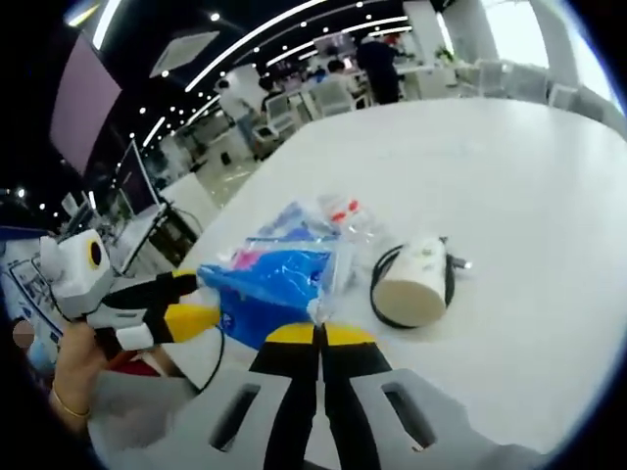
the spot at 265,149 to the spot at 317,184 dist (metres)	3.216
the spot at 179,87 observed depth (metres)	3.233
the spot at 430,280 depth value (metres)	0.151
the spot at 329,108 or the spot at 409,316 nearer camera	spot at 409,316
